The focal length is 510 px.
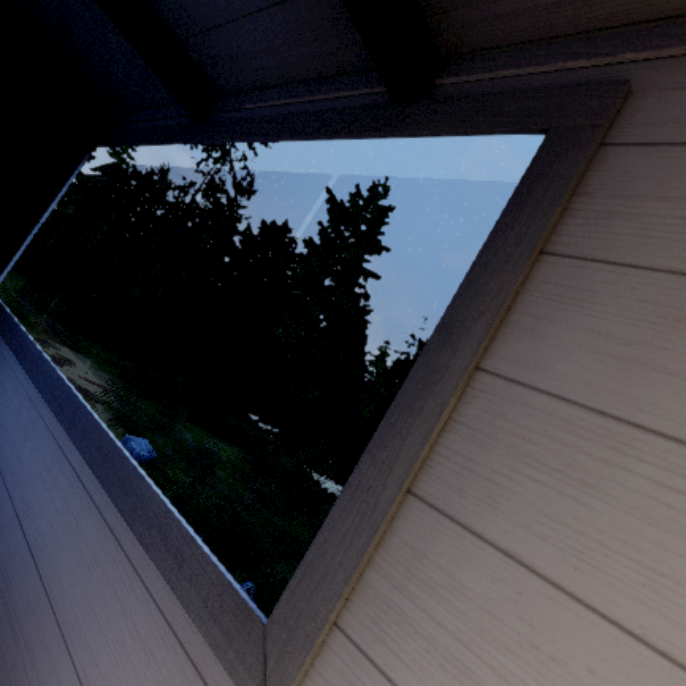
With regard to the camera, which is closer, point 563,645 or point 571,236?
point 563,645

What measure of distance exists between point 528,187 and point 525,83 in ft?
1.01

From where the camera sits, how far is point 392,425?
816 millimetres

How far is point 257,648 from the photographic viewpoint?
77 centimetres

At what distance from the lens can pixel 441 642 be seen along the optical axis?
0.64 metres

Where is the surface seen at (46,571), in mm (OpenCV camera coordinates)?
(-727, 563, 1233)

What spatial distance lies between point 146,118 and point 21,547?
2.02 meters

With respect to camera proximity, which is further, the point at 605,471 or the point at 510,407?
the point at 510,407

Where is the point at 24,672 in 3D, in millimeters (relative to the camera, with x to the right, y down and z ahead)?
(-701, 728, 1098)

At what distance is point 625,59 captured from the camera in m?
0.91

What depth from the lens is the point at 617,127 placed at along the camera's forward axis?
0.86m

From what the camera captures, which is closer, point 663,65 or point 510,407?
point 510,407

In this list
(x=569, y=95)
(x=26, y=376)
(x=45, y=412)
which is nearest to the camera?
(x=569, y=95)

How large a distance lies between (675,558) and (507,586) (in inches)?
7.5

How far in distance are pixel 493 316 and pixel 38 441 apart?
148 centimetres

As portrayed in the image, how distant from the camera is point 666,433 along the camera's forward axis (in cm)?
60

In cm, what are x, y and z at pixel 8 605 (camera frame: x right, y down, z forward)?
(-84, 66, 126)

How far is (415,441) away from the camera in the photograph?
0.78 m

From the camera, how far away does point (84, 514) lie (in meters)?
1.25

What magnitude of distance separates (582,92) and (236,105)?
4.38ft

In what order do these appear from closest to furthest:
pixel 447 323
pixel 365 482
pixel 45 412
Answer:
pixel 365 482, pixel 447 323, pixel 45 412

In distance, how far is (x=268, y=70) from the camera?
170 centimetres

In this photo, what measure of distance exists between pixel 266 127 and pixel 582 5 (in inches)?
38.3
